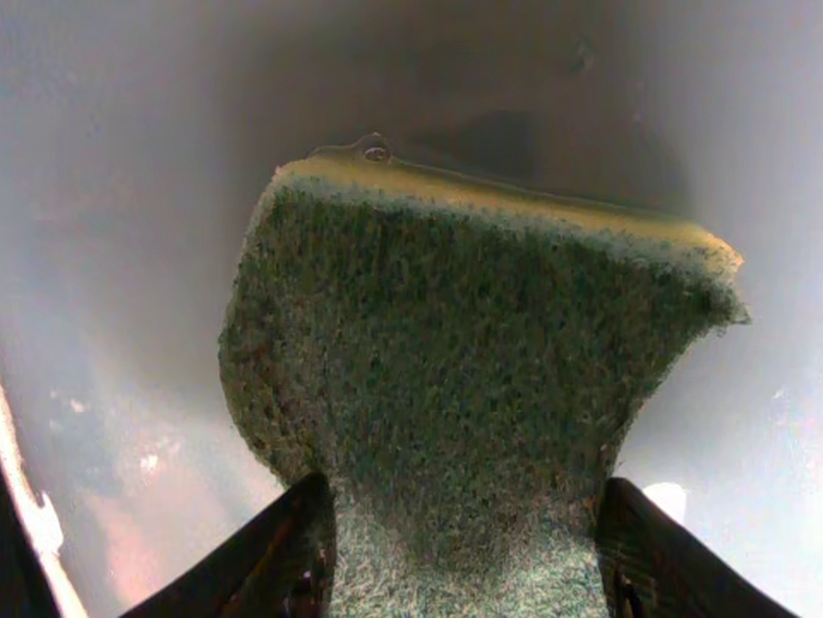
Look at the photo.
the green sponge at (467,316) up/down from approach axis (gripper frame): 3.7 cm up
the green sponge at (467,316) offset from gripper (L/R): 0.1 cm right
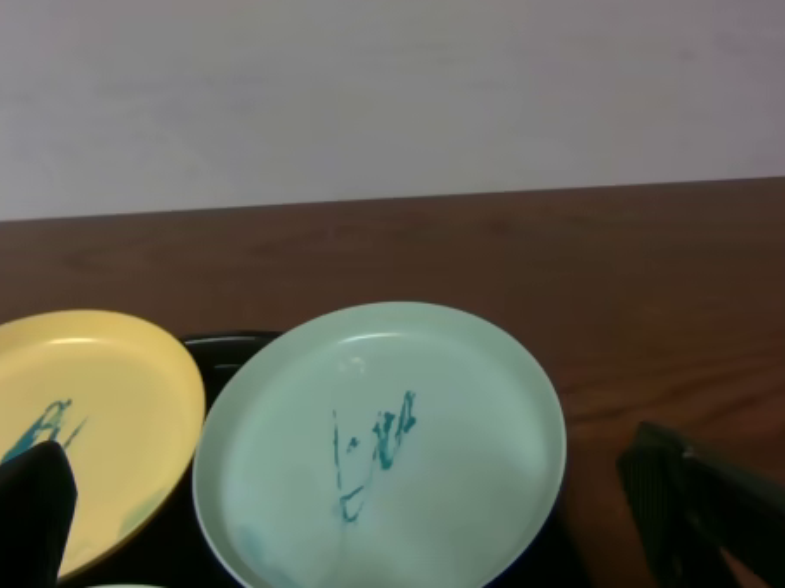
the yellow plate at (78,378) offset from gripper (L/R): 15.8 cm left
